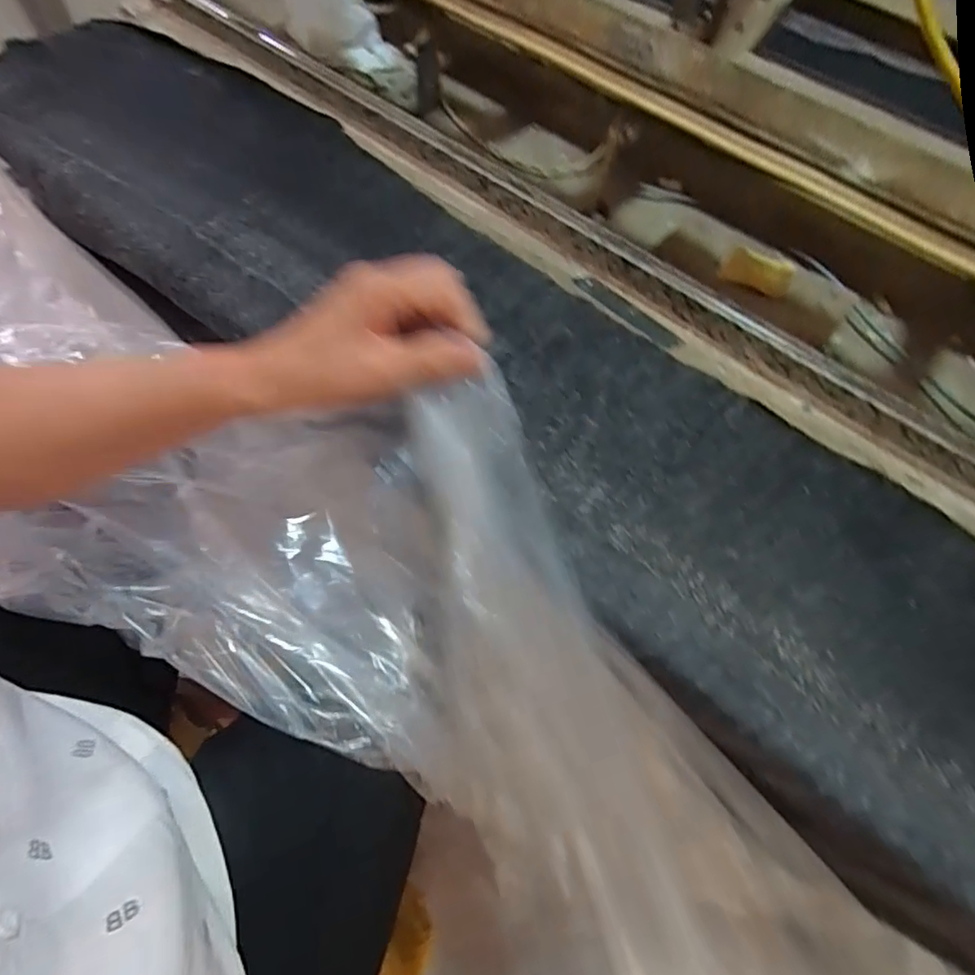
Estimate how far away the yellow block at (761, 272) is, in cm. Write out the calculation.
Endpoints: (723, 259), (791, 284)
Physical size: about 5.4 cm
Apparent size = sqrt((791 - 723)^2 + (284 - 259)^2) = 72 px
Focal length: about 530 px
Distance = focal length * physical size / apparent size = 530 * 5.4 / 72 = 39.8 cm
